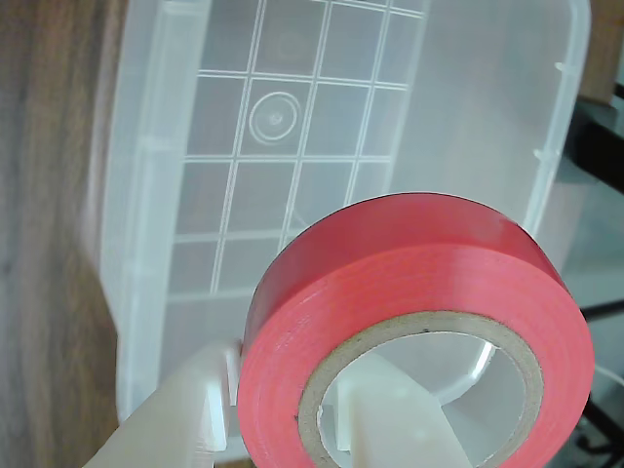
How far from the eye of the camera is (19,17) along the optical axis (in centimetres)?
15.6

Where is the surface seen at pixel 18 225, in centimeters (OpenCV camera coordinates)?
(-14.8, 0.2, 19.3)

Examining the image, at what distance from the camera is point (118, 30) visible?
18.7 centimetres

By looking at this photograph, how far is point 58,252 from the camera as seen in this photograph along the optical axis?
209 millimetres

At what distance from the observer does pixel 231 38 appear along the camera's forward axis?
0.213 metres

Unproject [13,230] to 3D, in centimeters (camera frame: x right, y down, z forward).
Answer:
(-15.2, 0.5, 19.2)

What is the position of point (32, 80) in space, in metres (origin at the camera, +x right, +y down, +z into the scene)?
(-0.128, -0.067, 0.170)

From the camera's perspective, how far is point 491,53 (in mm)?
277

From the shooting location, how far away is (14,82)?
165 millimetres

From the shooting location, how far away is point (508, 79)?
283mm

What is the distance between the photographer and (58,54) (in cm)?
17.1

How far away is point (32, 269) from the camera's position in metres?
0.204
